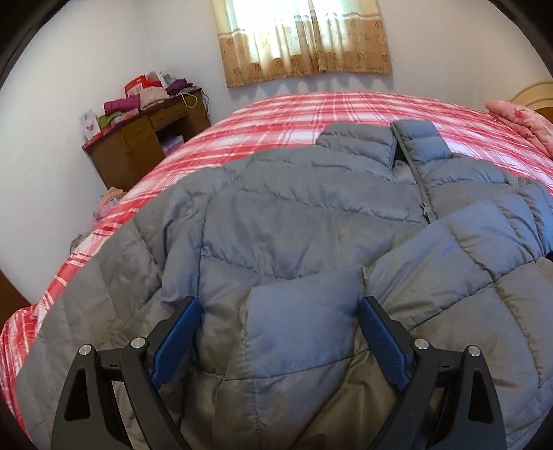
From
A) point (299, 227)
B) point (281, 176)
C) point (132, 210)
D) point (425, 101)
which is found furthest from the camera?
point (425, 101)

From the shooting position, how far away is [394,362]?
6.1cm

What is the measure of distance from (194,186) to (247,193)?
5.9cm

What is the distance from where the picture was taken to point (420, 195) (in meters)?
0.173

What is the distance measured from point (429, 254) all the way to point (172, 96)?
2149 millimetres

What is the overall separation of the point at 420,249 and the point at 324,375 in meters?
0.098

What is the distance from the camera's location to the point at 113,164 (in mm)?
1193

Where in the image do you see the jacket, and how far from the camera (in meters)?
(293, 224), 0.136 meters

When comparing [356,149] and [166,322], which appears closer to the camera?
[166,322]

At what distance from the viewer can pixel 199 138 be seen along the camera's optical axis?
21.92 inches

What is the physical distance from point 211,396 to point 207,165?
351 mm

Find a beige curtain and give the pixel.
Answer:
(304, 38)

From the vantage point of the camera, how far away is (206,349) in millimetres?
99

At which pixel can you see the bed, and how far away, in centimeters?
[311, 111], 54.9 centimeters

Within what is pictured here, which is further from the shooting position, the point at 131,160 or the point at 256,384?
the point at 131,160

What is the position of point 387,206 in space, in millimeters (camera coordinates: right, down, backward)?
(87, -26, -151)

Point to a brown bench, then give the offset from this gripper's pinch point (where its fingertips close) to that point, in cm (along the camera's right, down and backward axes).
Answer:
[138,145], offset (-100.3, -71.5, -105.8)

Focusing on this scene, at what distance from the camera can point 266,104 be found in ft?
2.689

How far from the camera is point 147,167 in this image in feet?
4.317

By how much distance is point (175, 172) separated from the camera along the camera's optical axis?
1.213 feet

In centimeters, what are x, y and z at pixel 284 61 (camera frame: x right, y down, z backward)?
(6.9, -157.1, -138.9)
